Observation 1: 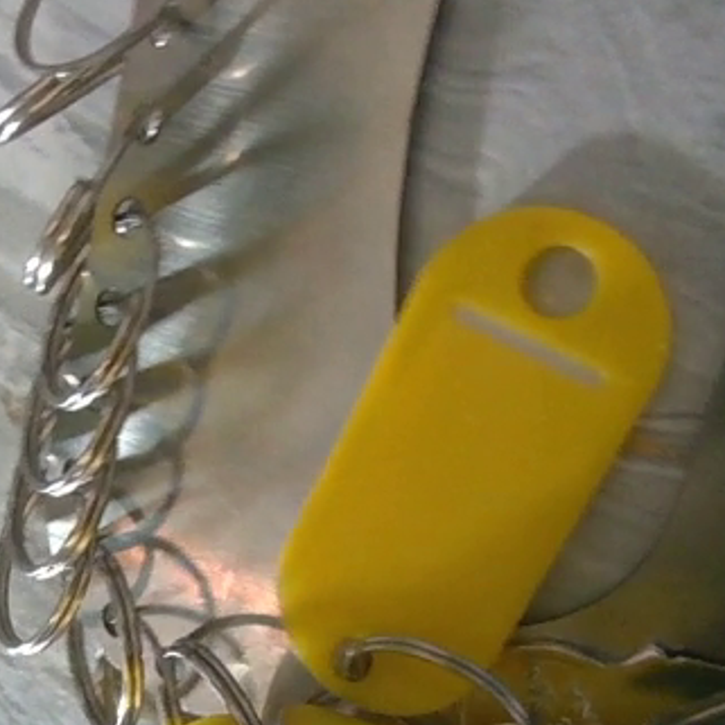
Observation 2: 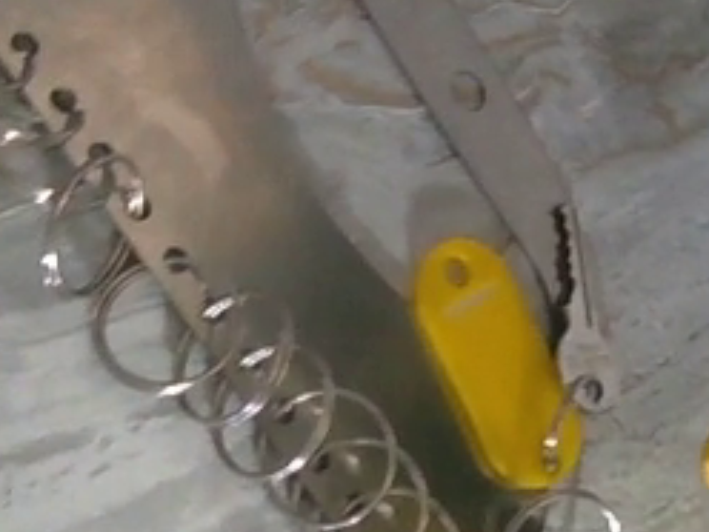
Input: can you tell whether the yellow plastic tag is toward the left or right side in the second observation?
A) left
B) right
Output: B)
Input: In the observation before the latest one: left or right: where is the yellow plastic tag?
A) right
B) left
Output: A)
